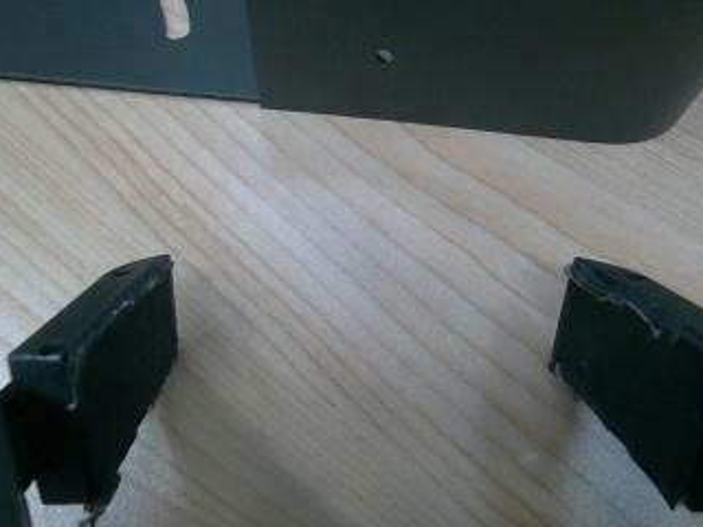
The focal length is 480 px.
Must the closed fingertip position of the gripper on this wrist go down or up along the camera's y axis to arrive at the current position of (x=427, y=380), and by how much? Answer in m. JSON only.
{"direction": "down", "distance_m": 0.018}

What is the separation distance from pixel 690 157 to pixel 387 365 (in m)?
0.100

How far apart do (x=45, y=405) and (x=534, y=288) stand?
0.097 metres

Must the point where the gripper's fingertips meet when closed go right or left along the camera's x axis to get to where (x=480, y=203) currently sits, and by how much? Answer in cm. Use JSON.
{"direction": "right", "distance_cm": 3.1}

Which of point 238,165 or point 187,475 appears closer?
point 187,475

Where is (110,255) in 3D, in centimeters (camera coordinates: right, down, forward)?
(-5.7, -0.2, 10.8)

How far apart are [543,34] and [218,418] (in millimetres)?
108

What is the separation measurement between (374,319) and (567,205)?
5.8cm

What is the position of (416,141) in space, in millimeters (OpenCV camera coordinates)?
(17, -33, 129)

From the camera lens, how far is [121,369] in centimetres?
6.9

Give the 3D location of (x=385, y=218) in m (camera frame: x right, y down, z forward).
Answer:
(0.008, -0.011, 0.117)

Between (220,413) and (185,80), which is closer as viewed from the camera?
(220,413)

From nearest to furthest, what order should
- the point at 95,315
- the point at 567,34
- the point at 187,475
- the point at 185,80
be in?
the point at 95,315 → the point at 187,475 → the point at 567,34 → the point at 185,80

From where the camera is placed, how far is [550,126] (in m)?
0.131

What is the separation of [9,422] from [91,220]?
6.6 centimetres

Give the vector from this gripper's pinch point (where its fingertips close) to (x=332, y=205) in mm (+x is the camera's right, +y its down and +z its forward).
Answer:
(-6, -21, 5)

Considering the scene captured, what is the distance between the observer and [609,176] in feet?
0.416

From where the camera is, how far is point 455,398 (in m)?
0.098

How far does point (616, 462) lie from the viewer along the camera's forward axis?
0.310ft

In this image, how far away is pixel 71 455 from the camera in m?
0.060

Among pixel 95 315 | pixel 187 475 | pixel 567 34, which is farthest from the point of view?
pixel 567 34

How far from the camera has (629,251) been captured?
117 mm

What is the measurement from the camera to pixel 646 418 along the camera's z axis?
0.067m

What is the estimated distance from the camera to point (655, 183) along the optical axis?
0.417ft

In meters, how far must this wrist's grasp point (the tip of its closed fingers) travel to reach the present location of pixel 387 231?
0.016

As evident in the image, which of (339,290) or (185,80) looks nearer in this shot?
(339,290)

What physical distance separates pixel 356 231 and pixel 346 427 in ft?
0.148
